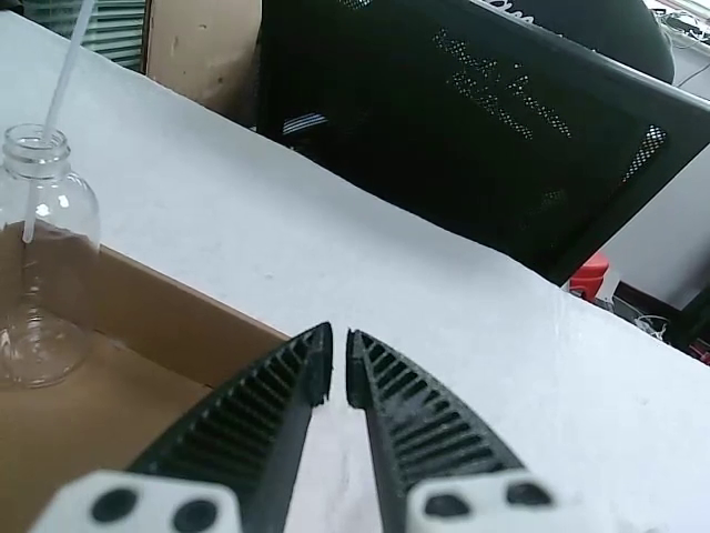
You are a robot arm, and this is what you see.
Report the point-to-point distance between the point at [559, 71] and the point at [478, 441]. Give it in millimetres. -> 350 mm.
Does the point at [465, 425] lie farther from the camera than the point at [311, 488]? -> No.
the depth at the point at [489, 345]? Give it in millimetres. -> 332 mm.
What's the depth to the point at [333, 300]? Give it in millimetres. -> 318 mm.
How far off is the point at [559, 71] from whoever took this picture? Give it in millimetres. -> 367 mm.
